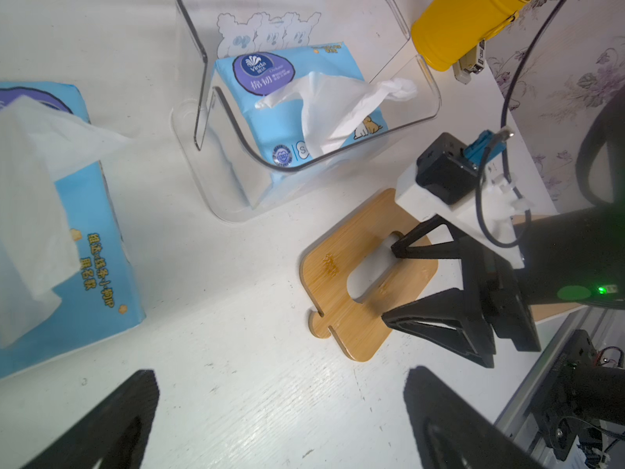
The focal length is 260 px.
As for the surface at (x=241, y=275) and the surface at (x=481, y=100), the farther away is the surface at (x=481, y=100).
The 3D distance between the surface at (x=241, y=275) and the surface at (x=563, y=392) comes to 47.1 centimetres.
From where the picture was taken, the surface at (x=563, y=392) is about 40.2 centimetres away.
